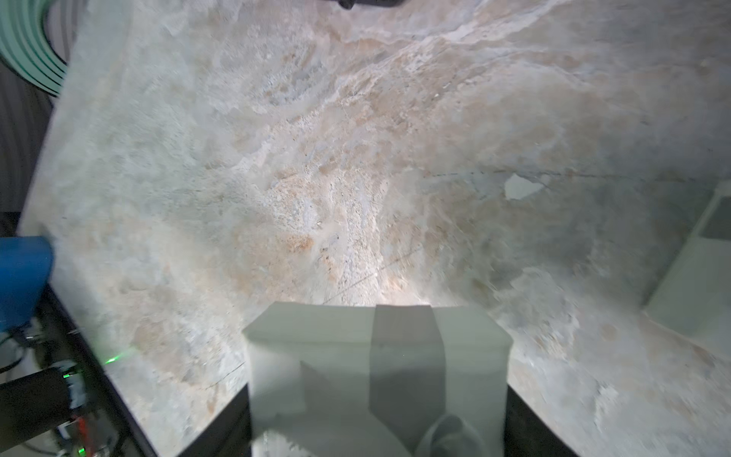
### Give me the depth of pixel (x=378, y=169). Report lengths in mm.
I'd say 191 millimeters.

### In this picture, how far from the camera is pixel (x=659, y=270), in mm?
It's roughly 136 millimeters from the lens.

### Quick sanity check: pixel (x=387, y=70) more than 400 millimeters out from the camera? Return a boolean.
False

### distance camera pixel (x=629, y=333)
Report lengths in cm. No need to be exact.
The depth is 14 centimeters.

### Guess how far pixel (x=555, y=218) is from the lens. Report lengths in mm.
Maybe 153 millimeters.

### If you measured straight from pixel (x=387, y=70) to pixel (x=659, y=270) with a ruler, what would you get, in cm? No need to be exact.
Straight line: 20 centimeters.

